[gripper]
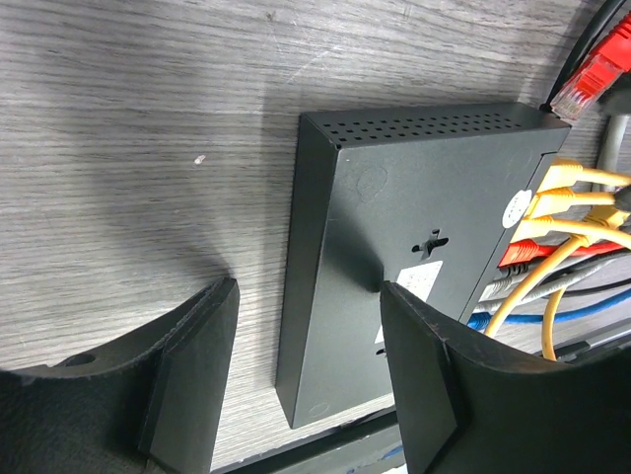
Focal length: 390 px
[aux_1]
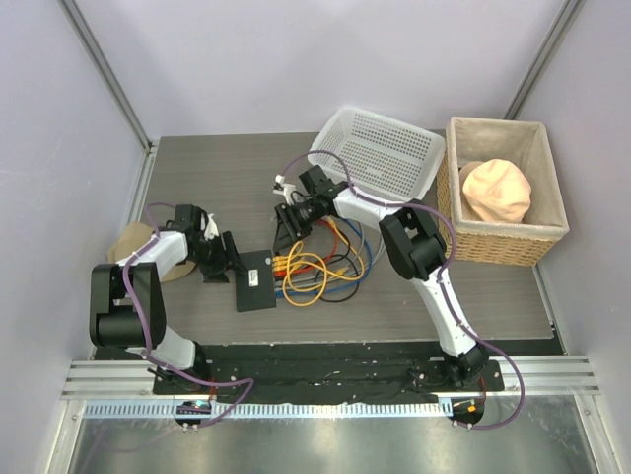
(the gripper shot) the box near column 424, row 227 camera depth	0.140 m
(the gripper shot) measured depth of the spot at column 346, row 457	0.331 m
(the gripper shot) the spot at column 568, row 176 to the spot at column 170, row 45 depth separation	0.077 m
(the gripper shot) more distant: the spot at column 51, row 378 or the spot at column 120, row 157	the spot at column 120, row 157
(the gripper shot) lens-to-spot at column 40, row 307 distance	0.121 m
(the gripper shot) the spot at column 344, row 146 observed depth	0.105 m
